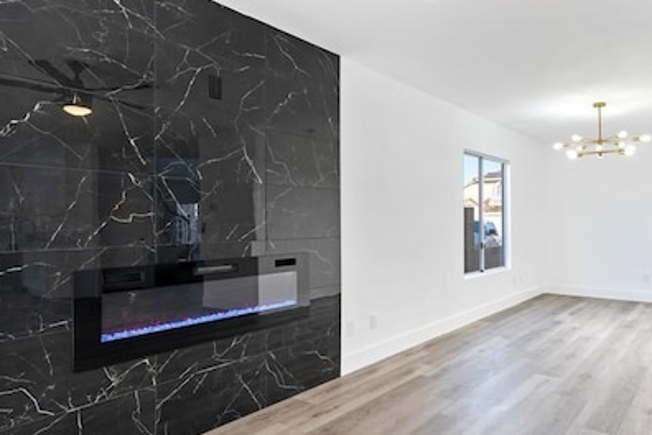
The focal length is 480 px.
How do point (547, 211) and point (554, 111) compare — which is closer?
point (554, 111)

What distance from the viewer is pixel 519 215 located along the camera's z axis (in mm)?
7399

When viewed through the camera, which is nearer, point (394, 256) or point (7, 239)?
point (7, 239)

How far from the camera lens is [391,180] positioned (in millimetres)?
4640

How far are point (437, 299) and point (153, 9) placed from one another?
3.93m

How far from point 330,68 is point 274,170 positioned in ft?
3.65

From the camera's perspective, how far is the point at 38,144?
7.79 feet

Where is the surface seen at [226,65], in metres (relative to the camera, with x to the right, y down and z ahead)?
(-0.64, -1.00, 3.20)

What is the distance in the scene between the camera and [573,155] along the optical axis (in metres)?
5.98

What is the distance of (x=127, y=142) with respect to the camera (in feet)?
8.84

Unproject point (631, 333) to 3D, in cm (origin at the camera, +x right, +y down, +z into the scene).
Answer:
(358, 136, 536)

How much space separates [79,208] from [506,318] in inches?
211

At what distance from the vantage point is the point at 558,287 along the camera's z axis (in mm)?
8245

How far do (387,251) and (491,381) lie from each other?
1469 millimetres

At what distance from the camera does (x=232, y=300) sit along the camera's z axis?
10.6ft

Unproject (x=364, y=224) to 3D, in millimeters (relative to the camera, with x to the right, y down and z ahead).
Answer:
(365, 68, 4325)

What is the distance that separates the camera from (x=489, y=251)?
6856mm

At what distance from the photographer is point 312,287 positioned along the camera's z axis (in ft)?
12.4

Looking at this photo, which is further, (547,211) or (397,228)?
(547,211)

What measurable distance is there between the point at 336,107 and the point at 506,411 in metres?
2.68

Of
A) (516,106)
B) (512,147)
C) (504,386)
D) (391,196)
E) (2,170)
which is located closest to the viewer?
(2,170)

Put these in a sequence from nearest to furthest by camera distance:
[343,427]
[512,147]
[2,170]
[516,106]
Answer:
[2,170] → [343,427] → [516,106] → [512,147]

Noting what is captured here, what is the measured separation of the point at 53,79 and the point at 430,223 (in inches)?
149
